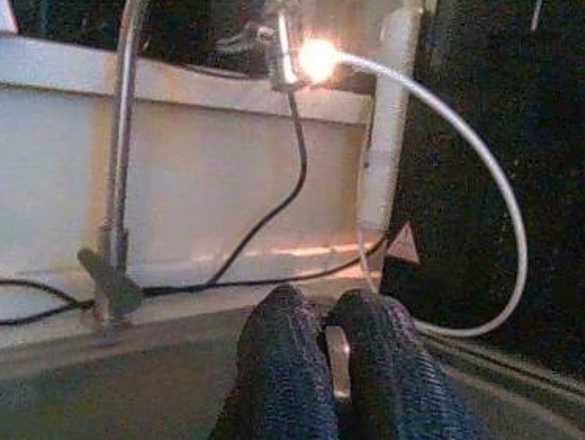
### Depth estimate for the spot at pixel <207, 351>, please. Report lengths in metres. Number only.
0.600

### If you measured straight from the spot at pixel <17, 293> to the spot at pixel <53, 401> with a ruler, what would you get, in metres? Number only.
0.109

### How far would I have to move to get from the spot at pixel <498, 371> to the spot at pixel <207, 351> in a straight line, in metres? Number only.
0.279

